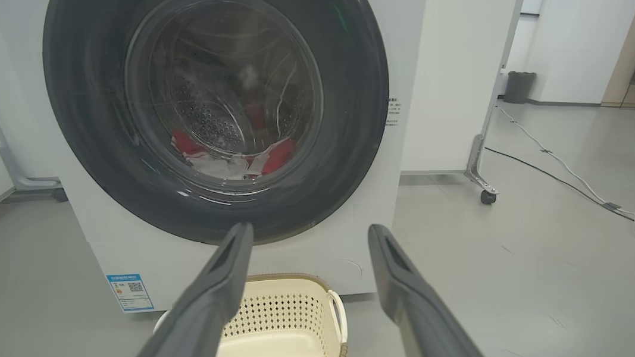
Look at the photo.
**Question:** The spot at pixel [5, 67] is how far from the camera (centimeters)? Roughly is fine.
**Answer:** 75 cm

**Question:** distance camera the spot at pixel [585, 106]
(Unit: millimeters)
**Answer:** 2536 mm

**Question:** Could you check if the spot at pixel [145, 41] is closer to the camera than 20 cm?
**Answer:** no

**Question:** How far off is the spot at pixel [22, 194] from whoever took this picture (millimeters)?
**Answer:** 932 mm

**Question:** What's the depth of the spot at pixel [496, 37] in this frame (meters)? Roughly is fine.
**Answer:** 0.92 m

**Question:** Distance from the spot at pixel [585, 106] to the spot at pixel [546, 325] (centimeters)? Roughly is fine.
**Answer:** 290 cm

